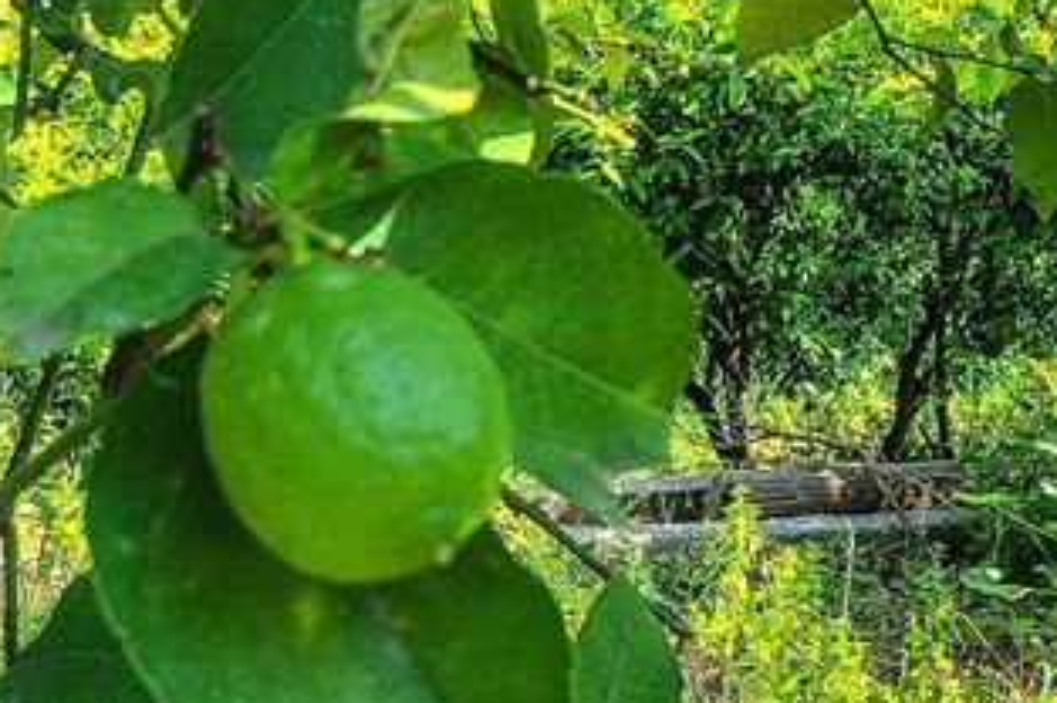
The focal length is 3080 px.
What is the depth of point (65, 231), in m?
0.46
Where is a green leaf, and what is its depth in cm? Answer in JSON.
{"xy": [325, 657], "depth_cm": 47.0}
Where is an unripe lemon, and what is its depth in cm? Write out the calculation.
Position in the image: (356, 420)
Edge pixels: (271, 282), (437, 562)
Span in pixels = √((437 − 271)² + (562 − 282)²) = 326 px
Physical span ≈ 4.7 cm
Depth = focal length × physical span / span in pixels = 3080 × 4.7 / 326 = 44.4 cm
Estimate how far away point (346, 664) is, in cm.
47.1
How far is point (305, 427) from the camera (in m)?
0.45
